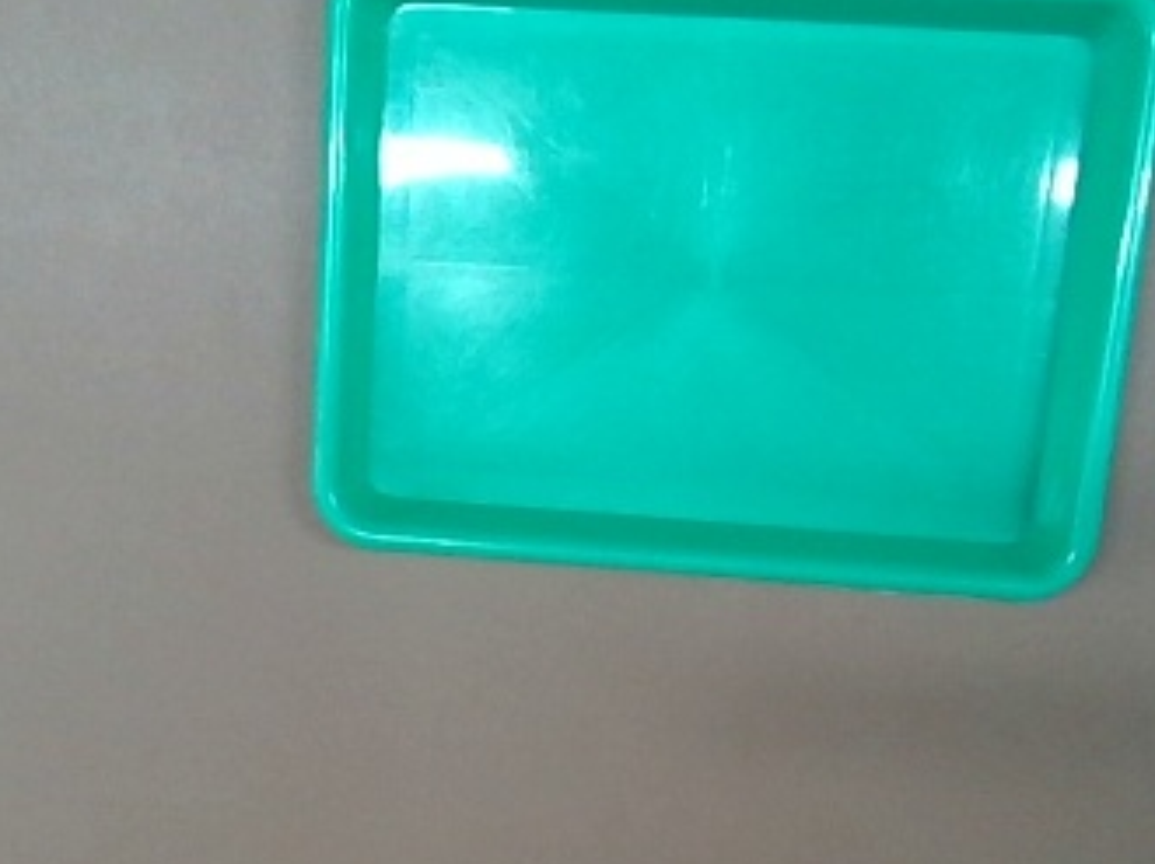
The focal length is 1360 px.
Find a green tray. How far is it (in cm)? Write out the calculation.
Pixel: (733, 260)
Endpoints: (323, 251), (1134, 287)
Span in pixels = sqrt((1134 - 323)**2 + (287 - 251)**2) = 812 px
Actual span ~ 33.7 cm
Depth = focal length * actual span / span in pixels = 1360 * 33.7 / 812 = 56.4 cm
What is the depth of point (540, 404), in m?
0.60
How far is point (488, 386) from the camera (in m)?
0.60
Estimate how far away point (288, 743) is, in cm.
64.9
